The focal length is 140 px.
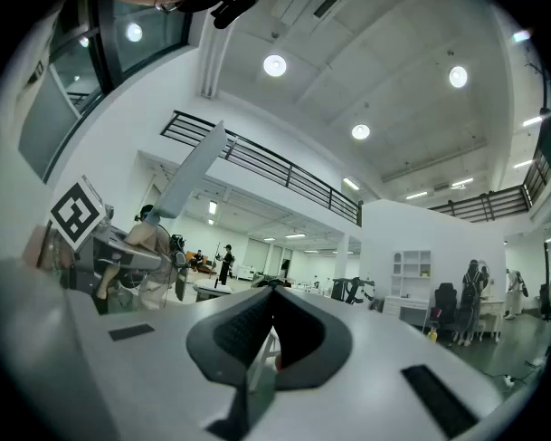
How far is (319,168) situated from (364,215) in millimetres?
2189

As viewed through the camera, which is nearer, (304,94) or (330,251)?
(304,94)

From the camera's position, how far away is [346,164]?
456.7cm

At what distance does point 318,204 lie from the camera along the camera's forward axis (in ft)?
11.27

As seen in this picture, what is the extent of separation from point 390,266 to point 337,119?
16.276ft

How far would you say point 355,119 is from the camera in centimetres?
365.1

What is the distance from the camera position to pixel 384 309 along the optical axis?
89.95 inches

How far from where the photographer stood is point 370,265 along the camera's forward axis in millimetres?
3330

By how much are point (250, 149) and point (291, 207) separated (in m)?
1.73

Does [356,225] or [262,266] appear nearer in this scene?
[356,225]

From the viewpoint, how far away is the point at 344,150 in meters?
4.60

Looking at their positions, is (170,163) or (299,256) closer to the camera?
(170,163)

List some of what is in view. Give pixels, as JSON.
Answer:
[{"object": "knife", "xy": [191, 177]}]

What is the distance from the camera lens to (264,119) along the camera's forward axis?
3644 mm

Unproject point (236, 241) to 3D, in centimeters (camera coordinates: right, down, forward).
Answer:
(-207.1, 110.7, 706.6)

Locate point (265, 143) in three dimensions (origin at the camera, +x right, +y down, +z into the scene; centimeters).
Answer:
(-27.9, -213.1, 348.2)

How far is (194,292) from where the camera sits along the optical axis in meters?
3.52

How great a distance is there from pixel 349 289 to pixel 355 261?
12.555ft
